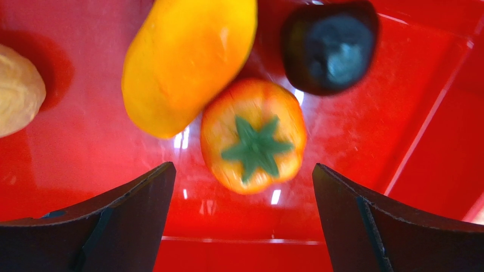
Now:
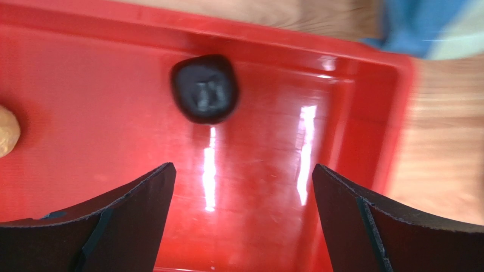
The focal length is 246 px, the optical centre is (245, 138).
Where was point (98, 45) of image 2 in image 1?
out of view
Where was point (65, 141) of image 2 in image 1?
[109, 103]
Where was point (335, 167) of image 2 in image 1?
[420, 141]
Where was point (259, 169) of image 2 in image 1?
[345, 141]
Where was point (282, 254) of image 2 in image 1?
hidden
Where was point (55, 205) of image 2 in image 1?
[96, 182]
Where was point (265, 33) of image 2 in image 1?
out of view
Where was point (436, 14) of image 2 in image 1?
out of view
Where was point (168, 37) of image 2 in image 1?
out of view
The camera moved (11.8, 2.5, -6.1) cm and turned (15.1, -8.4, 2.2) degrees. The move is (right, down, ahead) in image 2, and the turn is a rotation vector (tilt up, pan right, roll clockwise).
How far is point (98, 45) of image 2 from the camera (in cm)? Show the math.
Same point in image 1: out of view, so can't triangulate
Depth: about 24.6 cm
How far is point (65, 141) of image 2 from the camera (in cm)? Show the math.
Same point in image 1: (109, 103)
Lens distortion: small
Corrected for the turn = (109, 103) rotated by (-15.1, 8.4, -2.2) degrees = (153, 173)
Parallax in x = 153 - 65 = 88 px
Pixels from centre = 153 - 245 = -92 px
Depth = (focal length * move right - pixels from centre * move ahead) / parallax = (246 * 11.8 - (-92) * (-6.1)) / 88 = (2902.8 - 561.2) / 88 = 2341.6 / 88 = 26.6 cm
